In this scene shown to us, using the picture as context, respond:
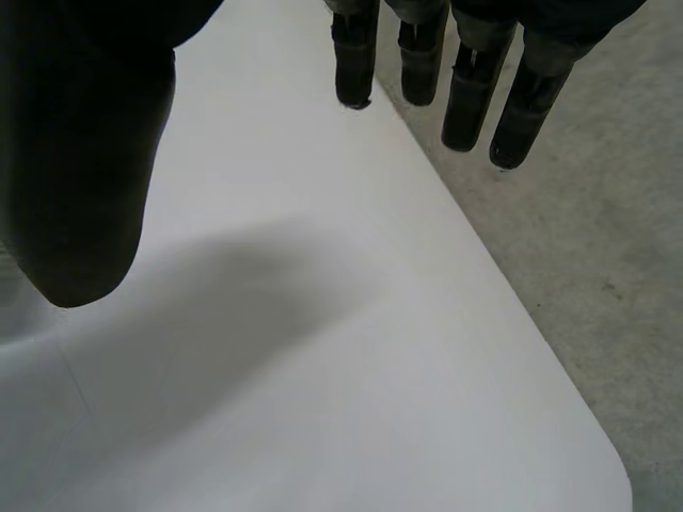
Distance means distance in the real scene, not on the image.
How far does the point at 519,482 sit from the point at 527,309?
28.2 centimetres

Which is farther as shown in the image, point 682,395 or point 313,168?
point 682,395

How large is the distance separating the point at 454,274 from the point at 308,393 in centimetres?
28.8

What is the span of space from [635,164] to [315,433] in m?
0.49

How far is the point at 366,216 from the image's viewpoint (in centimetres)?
43.9

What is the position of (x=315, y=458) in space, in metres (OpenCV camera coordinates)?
(-0.013, 0.121, 0.246)

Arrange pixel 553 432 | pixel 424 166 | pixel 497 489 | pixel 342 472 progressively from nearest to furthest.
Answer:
pixel 342 472, pixel 497 489, pixel 553 432, pixel 424 166

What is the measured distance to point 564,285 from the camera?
0.56 m

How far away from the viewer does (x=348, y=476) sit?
0.26 m

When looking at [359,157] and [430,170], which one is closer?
[359,157]

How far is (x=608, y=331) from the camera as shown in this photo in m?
0.55

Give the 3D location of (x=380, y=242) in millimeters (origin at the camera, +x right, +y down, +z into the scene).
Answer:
(44, -10, 431)

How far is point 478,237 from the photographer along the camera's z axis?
614 mm

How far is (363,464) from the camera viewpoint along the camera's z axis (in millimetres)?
267

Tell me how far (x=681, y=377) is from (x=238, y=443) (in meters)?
0.56

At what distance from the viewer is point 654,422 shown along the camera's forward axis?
1.758 ft

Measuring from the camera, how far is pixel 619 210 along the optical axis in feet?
1.68

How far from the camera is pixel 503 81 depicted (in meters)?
0.56

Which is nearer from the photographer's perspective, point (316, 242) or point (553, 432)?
point (316, 242)

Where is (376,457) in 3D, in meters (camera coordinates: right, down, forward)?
(0.025, 0.136, 0.277)

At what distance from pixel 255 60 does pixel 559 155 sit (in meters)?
0.39

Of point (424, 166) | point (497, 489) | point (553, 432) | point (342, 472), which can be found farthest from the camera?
point (424, 166)

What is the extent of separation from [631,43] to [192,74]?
479mm
